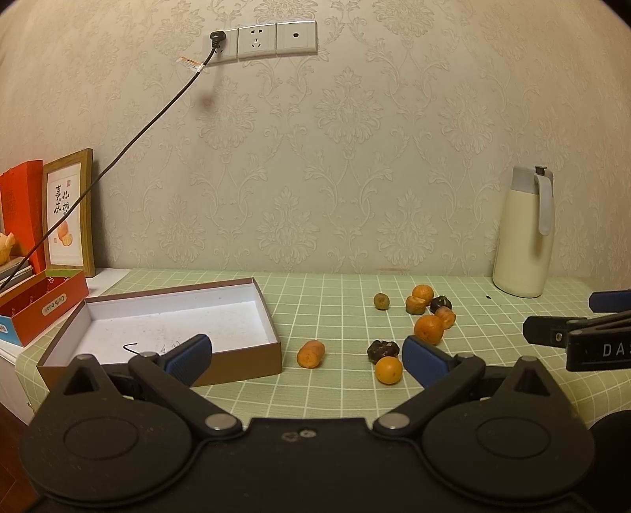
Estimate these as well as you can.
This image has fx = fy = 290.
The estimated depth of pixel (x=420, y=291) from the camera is 48.6 cm.
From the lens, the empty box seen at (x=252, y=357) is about 32.0 cm away.
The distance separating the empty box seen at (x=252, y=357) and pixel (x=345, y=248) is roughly 38.5 cm.
